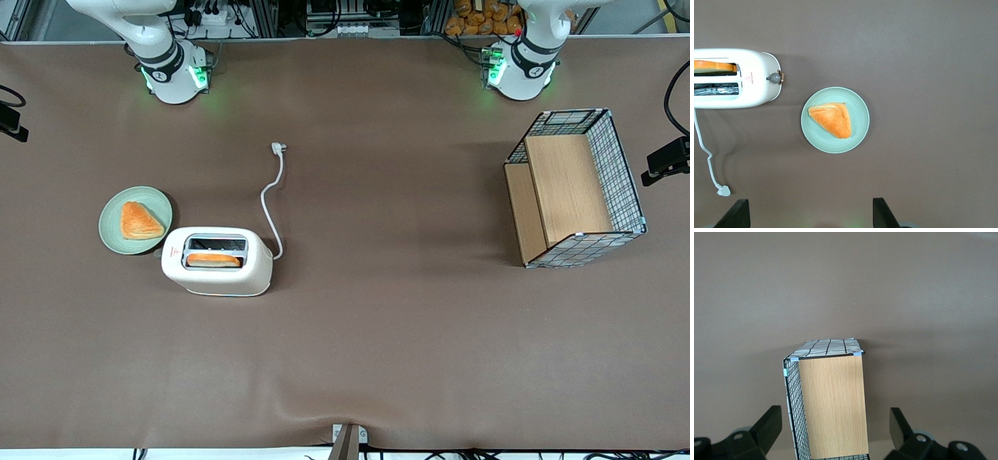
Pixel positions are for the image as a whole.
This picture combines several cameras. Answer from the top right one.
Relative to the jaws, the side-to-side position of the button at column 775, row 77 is 10.7 centimeters to the left.
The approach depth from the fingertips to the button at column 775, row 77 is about 33.3 centimeters.
